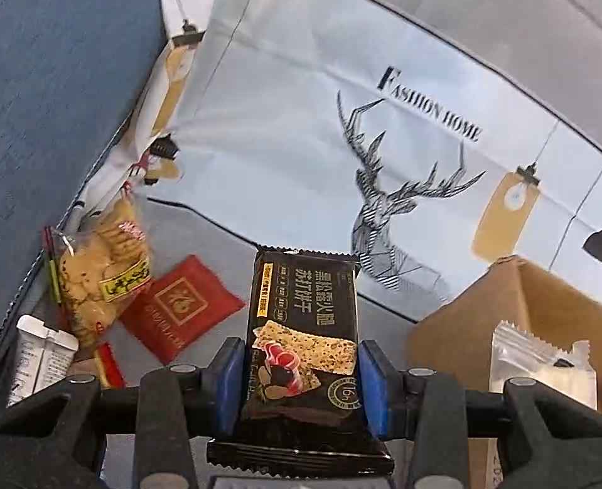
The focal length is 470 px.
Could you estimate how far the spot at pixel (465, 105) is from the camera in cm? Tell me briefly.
Around 48.3 centimetres.
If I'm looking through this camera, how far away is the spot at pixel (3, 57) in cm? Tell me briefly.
The spot at pixel (3, 57) sits about 18.6 centimetres away.
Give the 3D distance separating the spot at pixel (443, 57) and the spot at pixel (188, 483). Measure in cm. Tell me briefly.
Straight line: 49.5 centimetres.
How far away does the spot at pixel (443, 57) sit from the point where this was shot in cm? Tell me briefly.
Around 46.1 centimetres.
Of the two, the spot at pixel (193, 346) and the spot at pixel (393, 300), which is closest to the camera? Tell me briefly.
The spot at pixel (193, 346) is closest.
